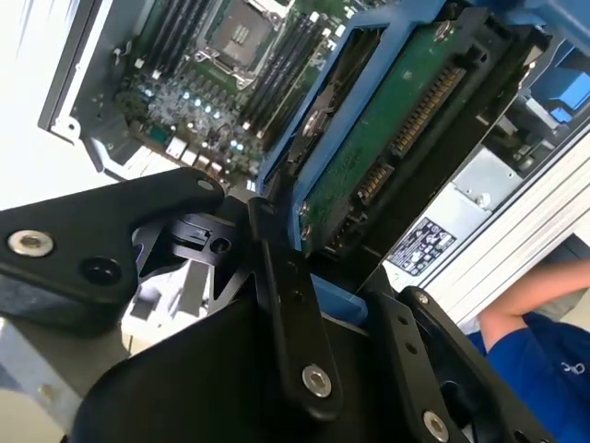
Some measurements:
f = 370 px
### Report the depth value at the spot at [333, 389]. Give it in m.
Approx. 0.066 m

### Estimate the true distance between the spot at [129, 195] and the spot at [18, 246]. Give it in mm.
Approx. 30 mm

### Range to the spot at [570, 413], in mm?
Approx. 729 mm

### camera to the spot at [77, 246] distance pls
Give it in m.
Approx. 0.070 m

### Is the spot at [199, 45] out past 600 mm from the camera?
No

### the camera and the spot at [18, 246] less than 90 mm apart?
Yes

